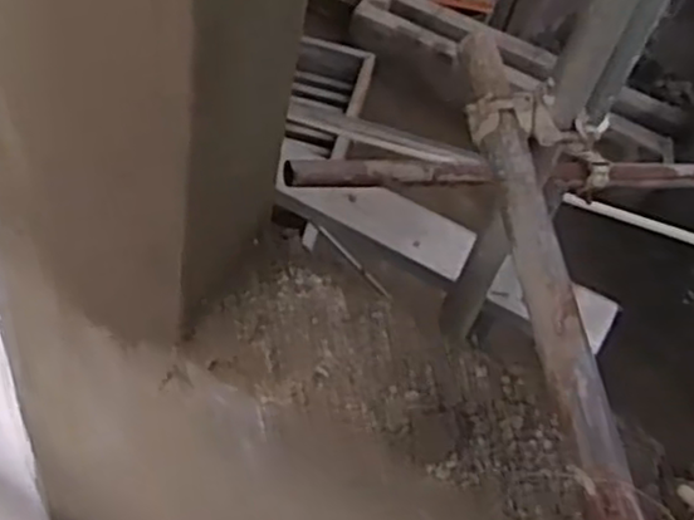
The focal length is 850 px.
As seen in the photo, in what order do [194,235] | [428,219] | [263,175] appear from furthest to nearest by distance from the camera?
1. [428,219]
2. [263,175]
3. [194,235]

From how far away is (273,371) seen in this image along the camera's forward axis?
951 mm

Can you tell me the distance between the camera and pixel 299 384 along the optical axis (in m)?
0.946

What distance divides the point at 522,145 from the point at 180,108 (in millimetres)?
398

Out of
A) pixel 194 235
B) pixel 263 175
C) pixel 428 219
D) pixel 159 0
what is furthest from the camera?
pixel 428 219

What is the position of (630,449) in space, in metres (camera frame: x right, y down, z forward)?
(0.300, 0.202, 0.970)

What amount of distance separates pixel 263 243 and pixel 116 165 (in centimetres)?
27.7

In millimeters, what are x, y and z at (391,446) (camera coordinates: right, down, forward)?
(44, 197, 927)

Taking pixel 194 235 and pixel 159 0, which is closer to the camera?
pixel 159 0

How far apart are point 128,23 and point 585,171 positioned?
1.084 meters

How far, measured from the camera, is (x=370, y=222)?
6.023 ft

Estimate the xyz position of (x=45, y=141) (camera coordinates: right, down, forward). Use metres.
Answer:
(-0.303, -0.119, 0.826)

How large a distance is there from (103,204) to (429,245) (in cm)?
103.0

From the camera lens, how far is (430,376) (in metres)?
0.978

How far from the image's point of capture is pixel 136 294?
94.2cm

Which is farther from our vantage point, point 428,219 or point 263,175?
point 428,219

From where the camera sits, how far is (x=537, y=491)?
922 mm

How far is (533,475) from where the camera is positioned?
0.926 metres

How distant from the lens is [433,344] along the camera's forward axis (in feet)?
3.260

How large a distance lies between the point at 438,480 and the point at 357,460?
8.9cm

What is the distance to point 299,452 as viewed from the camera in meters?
1.004

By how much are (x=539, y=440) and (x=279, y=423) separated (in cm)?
28.4
